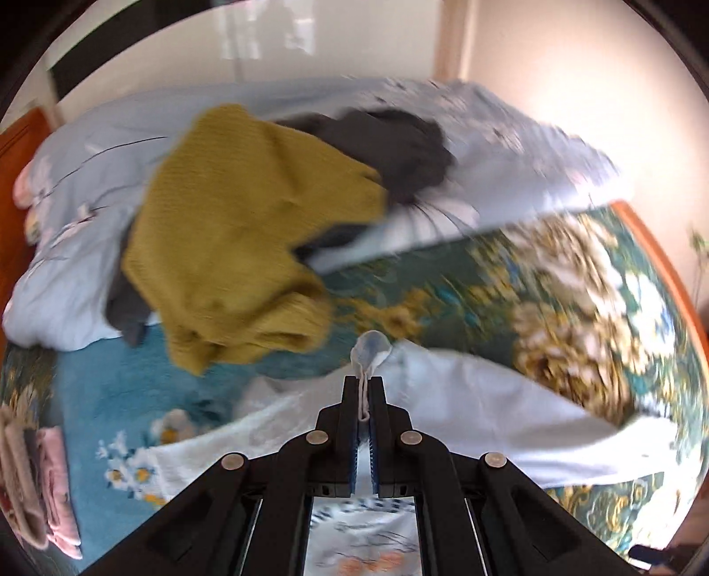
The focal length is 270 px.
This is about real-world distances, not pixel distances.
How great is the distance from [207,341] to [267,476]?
267 millimetres

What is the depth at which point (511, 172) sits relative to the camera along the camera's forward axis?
376mm

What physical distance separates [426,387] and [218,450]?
23.6cm

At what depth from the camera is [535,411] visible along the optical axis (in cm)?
24.9

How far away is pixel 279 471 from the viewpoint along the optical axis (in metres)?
0.062

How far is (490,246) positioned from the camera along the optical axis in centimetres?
37.2

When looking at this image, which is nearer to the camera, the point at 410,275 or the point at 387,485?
the point at 387,485

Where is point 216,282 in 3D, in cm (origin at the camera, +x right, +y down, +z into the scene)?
(-14.5, -2.5, 25.2)

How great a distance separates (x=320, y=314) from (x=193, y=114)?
2.070 feet

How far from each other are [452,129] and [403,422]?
1.874 ft

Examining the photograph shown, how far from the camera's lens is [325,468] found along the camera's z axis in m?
0.071

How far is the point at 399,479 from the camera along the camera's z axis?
0.067m

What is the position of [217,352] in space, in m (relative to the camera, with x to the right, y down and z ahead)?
(-0.168, 0.054, 0.293)

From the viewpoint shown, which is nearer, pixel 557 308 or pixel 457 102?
pixel 557 308

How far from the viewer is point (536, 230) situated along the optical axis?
15.10 inches

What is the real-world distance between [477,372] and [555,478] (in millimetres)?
176

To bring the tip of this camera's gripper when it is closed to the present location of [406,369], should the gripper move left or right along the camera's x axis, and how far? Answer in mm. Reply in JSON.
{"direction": "right", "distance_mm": 50}

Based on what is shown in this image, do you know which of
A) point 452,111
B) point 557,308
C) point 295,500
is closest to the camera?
point 295,500

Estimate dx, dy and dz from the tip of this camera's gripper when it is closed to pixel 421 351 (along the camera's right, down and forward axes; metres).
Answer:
(0.068, 0.013, 0.156)

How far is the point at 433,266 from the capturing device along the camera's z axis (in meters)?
0.357

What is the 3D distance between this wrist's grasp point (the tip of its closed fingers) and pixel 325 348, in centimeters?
17.8

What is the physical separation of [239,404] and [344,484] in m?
0.249

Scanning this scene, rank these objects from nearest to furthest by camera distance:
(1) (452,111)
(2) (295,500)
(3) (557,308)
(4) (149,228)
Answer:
(2) (295,500), (4) (149,228), (3) (557,308), (1) (452,111)

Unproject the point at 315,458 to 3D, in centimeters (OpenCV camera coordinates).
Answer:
(-1.3, 4.6, 7.4)

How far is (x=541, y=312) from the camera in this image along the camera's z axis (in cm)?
31.5

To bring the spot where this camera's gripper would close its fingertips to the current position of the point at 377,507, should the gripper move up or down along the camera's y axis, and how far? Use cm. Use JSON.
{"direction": "down", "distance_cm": 15.6}

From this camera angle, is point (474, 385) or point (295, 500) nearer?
point (295, 500)
